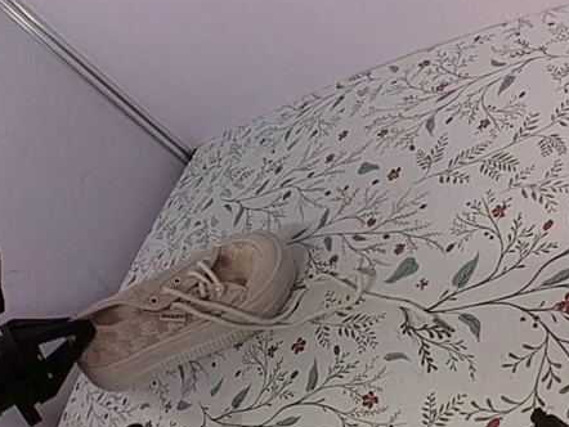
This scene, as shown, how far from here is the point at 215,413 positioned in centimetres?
42.2

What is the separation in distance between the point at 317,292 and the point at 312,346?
0.194ft

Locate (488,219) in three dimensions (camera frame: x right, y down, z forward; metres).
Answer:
(0.164, 0.004, 0.328)

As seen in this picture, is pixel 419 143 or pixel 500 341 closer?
pixel 500 341

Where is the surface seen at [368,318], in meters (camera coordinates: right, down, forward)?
(0.070, 0.089, 0.358)

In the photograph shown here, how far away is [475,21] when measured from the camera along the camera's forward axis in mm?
492

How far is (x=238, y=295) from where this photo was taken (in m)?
0.427

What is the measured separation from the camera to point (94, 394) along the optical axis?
2.164ft

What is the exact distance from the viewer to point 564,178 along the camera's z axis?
29.4cm

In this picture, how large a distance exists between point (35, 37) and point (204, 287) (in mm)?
778

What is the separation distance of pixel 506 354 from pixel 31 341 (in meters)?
0.376

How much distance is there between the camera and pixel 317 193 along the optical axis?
53.1 centimetres

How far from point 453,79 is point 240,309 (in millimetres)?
353

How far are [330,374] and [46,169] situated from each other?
0.758 meters

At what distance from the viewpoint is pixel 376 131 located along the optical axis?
521 millimetres

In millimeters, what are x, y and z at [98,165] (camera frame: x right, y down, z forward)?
(-413, -107, 913)

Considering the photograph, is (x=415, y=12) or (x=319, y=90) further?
(x=319, y=90)

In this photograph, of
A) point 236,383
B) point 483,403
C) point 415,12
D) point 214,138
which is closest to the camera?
point 483,403

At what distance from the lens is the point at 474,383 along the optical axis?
0.257 metres

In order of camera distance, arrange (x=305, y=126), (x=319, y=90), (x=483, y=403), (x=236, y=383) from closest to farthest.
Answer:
(x=483, y=403), (x=236, y=383), (x=305, y=126), (x=319, y=90)

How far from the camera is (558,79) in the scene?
13.93 inches

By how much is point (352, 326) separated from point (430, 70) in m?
0.345

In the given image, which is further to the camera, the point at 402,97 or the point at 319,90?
the point at 319,90
